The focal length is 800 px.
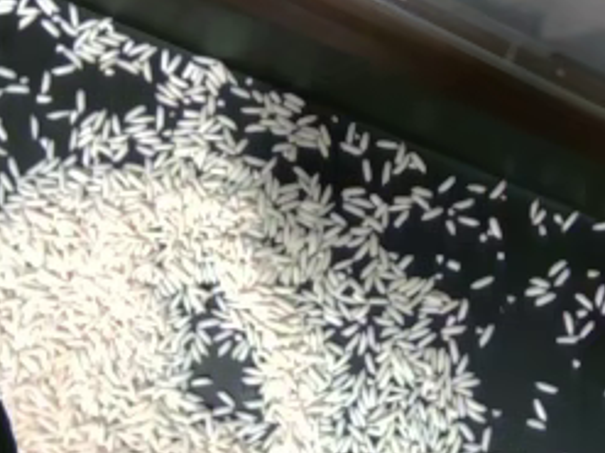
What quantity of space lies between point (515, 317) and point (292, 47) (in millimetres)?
102

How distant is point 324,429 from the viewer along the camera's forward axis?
234 millimetres

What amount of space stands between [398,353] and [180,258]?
0.224 ft

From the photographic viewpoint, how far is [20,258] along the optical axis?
234 millimetres

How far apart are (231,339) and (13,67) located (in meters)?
0.10

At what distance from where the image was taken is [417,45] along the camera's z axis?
233 mm

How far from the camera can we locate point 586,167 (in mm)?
220

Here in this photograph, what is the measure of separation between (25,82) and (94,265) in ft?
0.18

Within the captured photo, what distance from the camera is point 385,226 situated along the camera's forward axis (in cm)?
23.3

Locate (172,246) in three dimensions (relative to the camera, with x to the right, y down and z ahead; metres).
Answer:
(-0.037, 0.005, 0.233)

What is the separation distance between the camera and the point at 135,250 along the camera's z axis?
0.767 ft

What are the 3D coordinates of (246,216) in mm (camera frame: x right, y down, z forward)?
(-16, -3, 233)

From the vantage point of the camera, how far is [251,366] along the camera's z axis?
0.767ft

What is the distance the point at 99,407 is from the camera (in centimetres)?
23.4

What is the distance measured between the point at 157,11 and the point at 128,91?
0.98 inches

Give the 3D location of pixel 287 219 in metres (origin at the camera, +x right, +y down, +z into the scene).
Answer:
(-0.004, -0.002, 0.233)

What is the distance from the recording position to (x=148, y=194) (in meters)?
0.23

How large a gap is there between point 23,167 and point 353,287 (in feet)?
0.33
